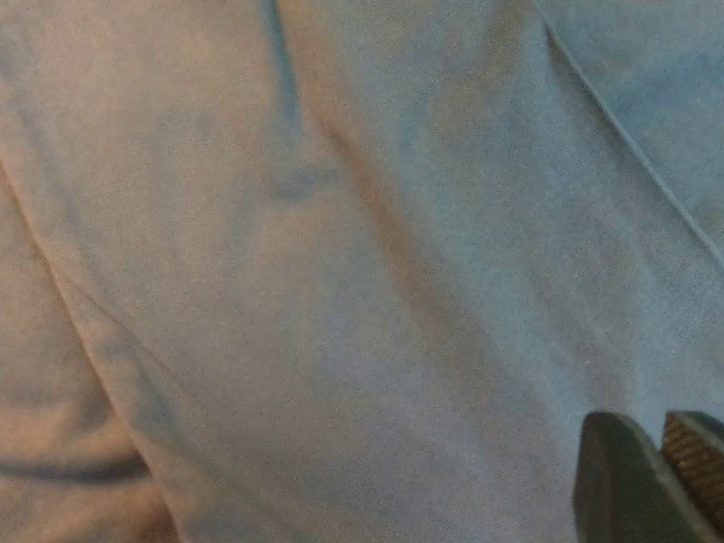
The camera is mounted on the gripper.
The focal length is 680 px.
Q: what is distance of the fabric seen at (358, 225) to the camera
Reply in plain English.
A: The fabric seen at (358, 225) lies at roughly 221 mm from the camera.
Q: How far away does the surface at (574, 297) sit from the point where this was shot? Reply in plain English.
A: The estimated depth of the surface at (574, 297) from the camera is 225 mm.
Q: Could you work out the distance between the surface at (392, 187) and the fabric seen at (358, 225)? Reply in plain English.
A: The straight-line distance between the surface at (392, 187) and the fabric seen at (358, 225) is 17 mm.
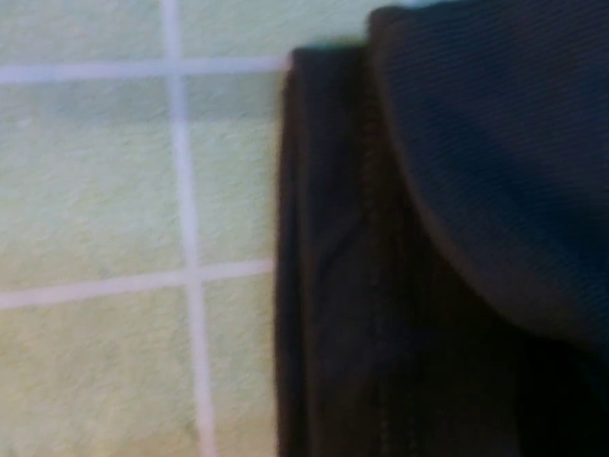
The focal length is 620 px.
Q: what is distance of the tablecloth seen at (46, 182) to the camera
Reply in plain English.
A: The tablecloth seen at (46, 182) lies at roughly 106 mm from the camera.
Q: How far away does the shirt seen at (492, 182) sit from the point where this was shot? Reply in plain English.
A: The estimated depth of the shirt seen at (492, 182) from the camera is 114 mm.
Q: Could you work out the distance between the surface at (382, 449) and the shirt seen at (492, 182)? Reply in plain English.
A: The straight-line distance between the surface at (382, 449) and the shirt seen at (492, 182) is 54 mm.
